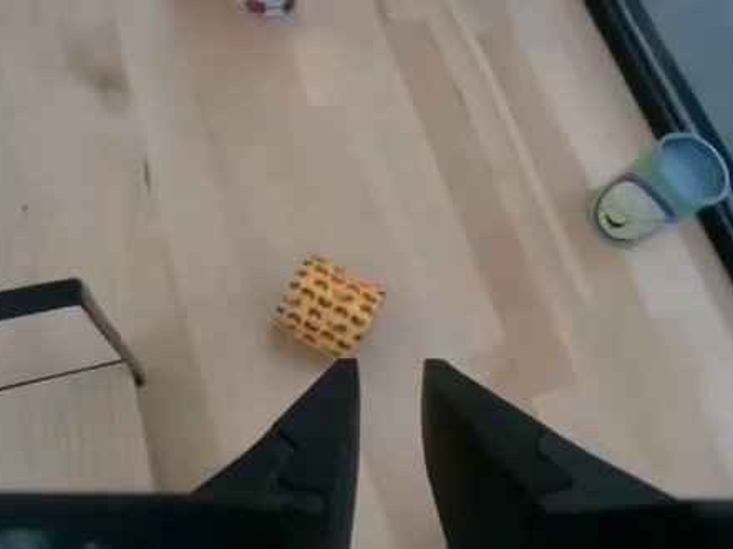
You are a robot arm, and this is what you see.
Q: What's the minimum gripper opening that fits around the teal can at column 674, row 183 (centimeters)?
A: around 5.8 cm
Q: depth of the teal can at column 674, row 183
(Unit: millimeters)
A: around 409 mm
